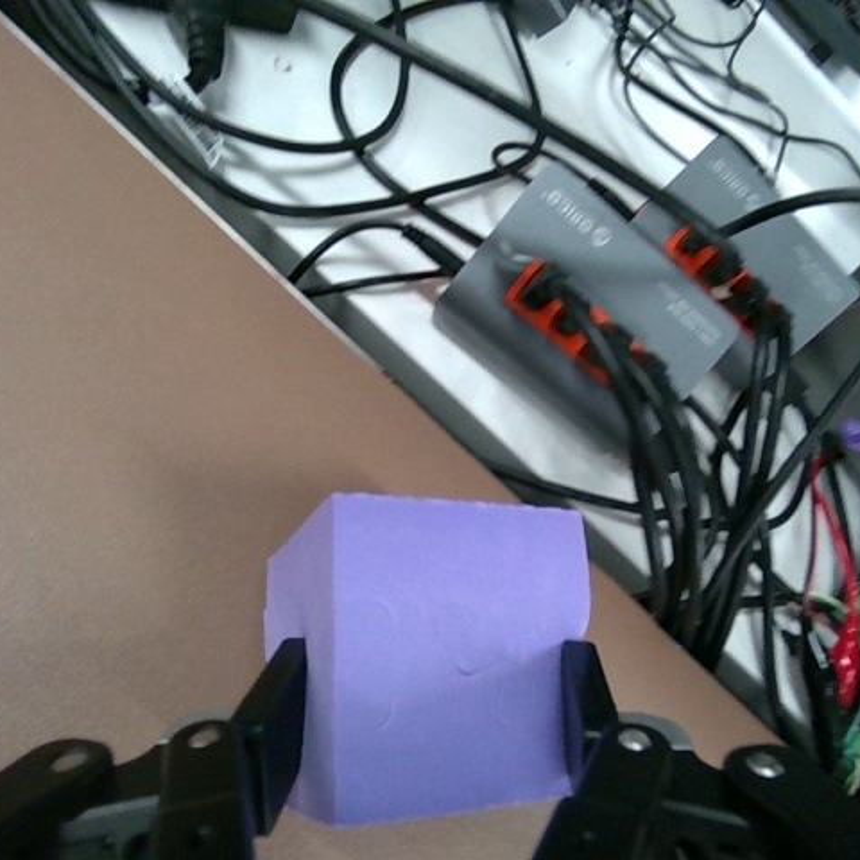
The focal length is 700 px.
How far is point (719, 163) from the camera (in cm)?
28.9
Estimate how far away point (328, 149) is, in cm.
26.1
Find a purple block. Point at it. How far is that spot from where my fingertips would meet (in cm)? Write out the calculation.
Where the fingertips would meet: pixel (436, 700), depth ≈ 16.4 cm
Purple block: pixel (432, 608), depth ≈ 14.2 cm
Ahead = object depth − fingertip depth = 14.2 − 16.4 = -2.2 cm
Right of the fingertips ≈ 0.1 cm
Down from the fingertips ≈ -2.7 cm
Total distance = √(ahead² + right² + down²) = √((-2.2)² + 0.1² + (-2.7)²) = 3.5 cm
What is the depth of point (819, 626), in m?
0.28
